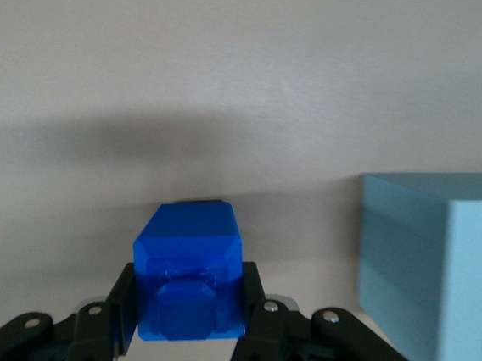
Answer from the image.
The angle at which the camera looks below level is 79°.
